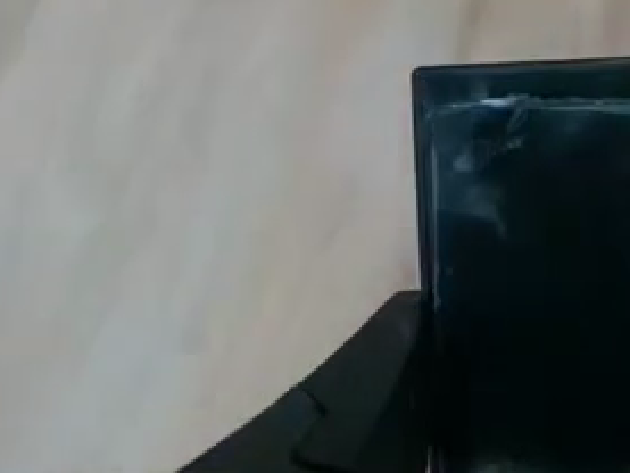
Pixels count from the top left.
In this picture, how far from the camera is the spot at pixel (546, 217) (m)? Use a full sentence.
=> Seen from the camera, the spot at pixel (546, 217) lies at a depth of 0.091 meters.
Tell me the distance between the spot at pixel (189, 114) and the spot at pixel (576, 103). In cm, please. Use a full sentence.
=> Measured point to point, the spot at pixel (189, 114) and the spot at pixel (576, 103) are 18.2 centimeters apart.
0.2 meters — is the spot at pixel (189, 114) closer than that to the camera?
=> No.
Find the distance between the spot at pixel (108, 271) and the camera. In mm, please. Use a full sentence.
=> The depth of the spot at pixel (108, 271) is 240 millimeters.
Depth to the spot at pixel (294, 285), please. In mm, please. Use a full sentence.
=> The spot at pixel (294, 285) is at a depth of 233 millimeters.
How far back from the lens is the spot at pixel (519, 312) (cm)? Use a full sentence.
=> From where the picture was taken, the spot at pixel (519, 312) is about 9.4 centimeters away.
